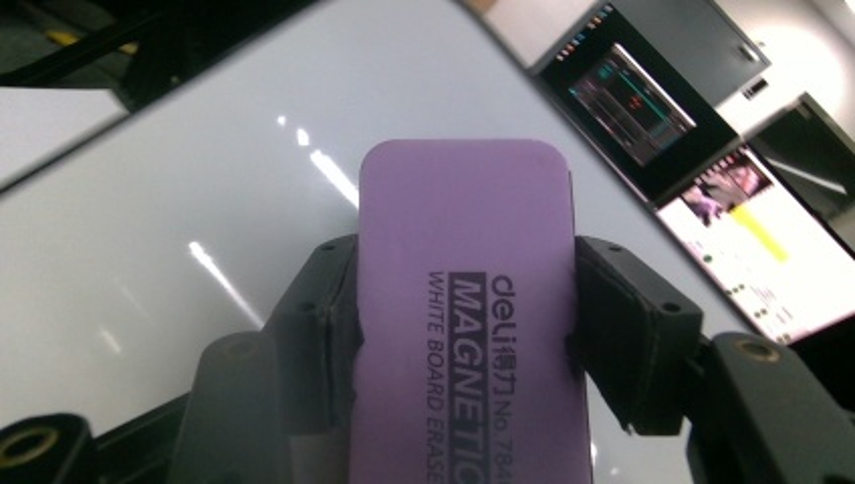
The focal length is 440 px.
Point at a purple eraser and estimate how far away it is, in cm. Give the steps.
Position in the image: (470, 410)
Opposite edges: (359, 312), (573, 312)
Span in pixels = 573 - 359 = 214 px
Actual span ~ 4.2 cm
Depth = focal length * actual span / span in pixels = 440 * 4.2 / 214 = 8.6 cm
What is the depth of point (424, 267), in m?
0.09
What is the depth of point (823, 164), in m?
3.27
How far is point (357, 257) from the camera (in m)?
0.09
